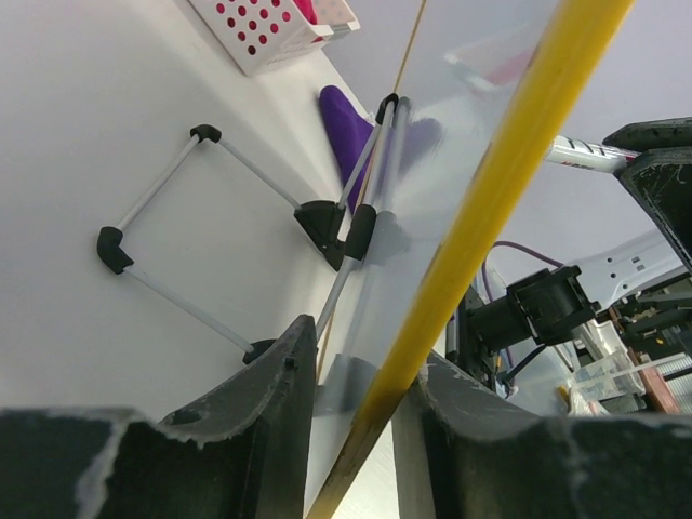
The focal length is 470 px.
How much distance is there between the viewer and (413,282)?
0.09 meters

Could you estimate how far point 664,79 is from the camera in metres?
0.69

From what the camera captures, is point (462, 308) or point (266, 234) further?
point (462, 308)

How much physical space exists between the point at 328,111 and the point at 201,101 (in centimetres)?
21.6

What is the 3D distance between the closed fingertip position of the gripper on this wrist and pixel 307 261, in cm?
24.2

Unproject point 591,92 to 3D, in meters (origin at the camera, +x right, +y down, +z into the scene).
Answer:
(0.387, -0.263, 0.721)

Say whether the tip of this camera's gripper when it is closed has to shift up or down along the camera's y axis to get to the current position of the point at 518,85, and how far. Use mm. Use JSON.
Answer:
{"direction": "up", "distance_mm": 42}

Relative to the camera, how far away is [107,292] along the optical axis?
229mm

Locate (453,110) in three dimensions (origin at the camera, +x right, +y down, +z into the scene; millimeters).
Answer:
(23, -32, 99)

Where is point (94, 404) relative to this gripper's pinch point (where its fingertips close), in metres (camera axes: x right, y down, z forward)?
(-0.109, 0.043, 0.050)

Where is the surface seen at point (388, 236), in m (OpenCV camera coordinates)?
(0.012, -0.007, 0.132)

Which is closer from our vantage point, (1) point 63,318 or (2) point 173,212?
(1) point 63,318

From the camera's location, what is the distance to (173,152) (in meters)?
0.32

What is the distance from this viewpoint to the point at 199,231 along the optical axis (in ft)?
0.99

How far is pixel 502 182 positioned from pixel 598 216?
874mm

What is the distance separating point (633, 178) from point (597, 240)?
2.473ft

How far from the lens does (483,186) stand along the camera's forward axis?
66 millimetres

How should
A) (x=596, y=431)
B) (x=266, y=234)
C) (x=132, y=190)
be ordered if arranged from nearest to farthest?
(x=596, y=431)
(x=132, y=190)
(x=266, y=234)

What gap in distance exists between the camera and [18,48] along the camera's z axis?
0.26 metres

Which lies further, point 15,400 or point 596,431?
point 15,400

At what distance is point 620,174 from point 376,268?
0.369 feet

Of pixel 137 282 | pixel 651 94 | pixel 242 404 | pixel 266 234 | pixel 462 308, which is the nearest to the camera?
pixel 242 404

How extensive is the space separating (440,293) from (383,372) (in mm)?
22

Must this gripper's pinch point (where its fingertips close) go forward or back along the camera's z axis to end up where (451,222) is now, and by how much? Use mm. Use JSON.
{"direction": "back", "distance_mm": 77}

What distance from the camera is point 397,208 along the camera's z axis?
135mm

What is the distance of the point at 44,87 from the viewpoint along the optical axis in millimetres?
257

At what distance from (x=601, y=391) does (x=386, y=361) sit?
103.2 centimetres
